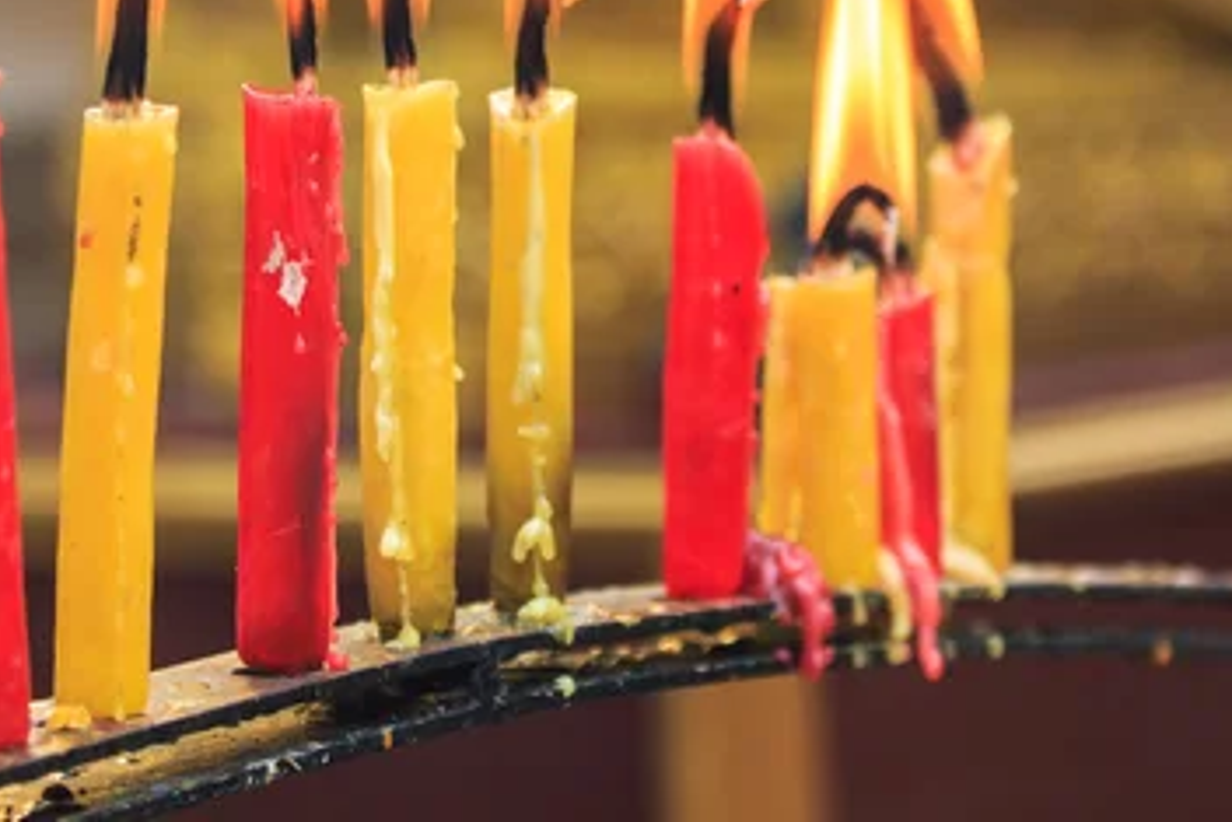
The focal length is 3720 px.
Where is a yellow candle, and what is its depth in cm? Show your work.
Location: (110, 411)
Opposite edges: (96, 718), (131, 110)
Apparent span = sqrt((131 - 96)^2 + (718 - 110)^2) = 609 px
Actual span: about 5.5 cm
Depth = focal length * actual span / apparent span = 3720 * 5.5 / 609 = 33.6 cm
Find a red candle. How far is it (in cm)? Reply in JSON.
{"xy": [299, 176], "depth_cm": 33.8}
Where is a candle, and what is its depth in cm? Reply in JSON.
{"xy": [404, 110], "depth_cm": 34.3}
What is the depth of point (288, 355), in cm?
34.3
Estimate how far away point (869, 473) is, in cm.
37.2
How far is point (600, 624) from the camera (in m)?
0.357
